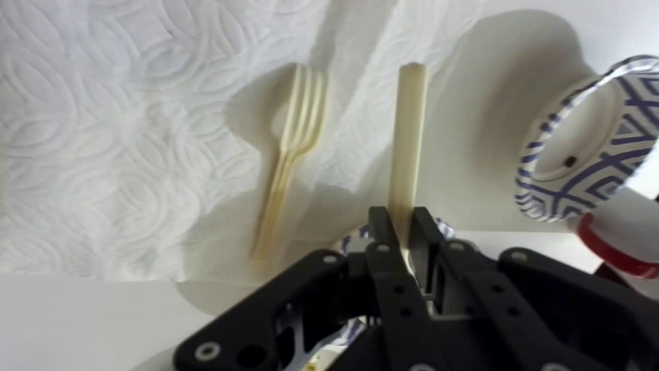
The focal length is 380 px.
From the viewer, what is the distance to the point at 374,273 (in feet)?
0.365

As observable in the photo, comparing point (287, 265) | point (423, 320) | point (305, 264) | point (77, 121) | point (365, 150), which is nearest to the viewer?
point (423, 320)

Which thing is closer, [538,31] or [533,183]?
[538,31]

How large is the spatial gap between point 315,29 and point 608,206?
35.4 centimetres

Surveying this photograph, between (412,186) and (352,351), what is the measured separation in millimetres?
83

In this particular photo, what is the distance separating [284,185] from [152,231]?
0.289 feet

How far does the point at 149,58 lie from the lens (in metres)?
0.186

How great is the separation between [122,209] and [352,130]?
150 millimetres

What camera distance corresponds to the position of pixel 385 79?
23.7 cm

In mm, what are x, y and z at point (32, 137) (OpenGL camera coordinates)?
(-149, 25, -188)

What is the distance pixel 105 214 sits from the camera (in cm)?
22.3

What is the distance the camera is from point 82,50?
175mm

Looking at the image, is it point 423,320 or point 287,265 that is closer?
point 423,320

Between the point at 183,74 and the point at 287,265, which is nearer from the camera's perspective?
the point at 183,74

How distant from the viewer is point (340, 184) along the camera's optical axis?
0.273m

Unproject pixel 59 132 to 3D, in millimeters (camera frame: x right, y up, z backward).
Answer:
(-138, 28, -191)

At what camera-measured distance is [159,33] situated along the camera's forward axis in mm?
181

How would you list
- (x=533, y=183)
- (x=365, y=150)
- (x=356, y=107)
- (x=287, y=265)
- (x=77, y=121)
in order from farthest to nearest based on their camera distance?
(x=533, y=183)
(x=287, y=265)
(x=365, y=150)
(x=356, y=107)
(x=77, y=121)

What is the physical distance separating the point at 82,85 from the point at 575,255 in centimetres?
53.1

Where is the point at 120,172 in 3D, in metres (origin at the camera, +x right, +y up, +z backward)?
(-0.120, 0.009, -0.212)

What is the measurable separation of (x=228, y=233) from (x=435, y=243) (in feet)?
0.557

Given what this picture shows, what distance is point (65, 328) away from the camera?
0.265m

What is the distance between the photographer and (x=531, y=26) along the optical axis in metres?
0.257
